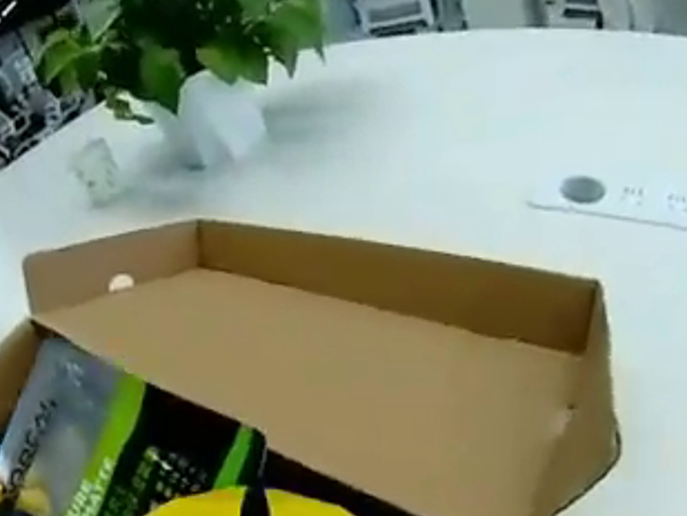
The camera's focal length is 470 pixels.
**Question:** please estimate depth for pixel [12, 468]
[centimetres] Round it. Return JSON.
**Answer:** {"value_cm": 16}

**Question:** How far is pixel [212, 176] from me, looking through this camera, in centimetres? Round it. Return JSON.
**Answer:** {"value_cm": 58}

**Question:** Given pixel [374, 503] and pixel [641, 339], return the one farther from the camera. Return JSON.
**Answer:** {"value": "pixel [641, 339]"}

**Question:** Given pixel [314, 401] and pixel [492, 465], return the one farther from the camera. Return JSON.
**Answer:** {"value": "pixel [314, 401]"}

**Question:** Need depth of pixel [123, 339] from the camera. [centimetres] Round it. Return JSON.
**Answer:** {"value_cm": 23}

